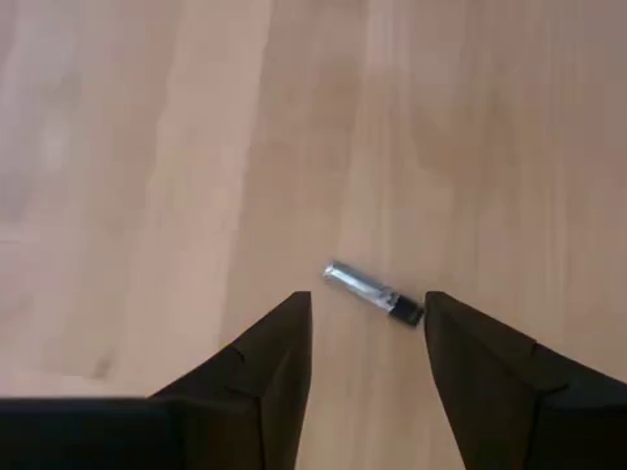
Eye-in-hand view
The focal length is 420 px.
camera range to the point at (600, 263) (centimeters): 16.5
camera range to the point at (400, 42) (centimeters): 19.6
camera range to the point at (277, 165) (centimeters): 19.7
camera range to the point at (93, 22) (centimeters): 22.9
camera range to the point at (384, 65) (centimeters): 19.6
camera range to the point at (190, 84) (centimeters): 21.2
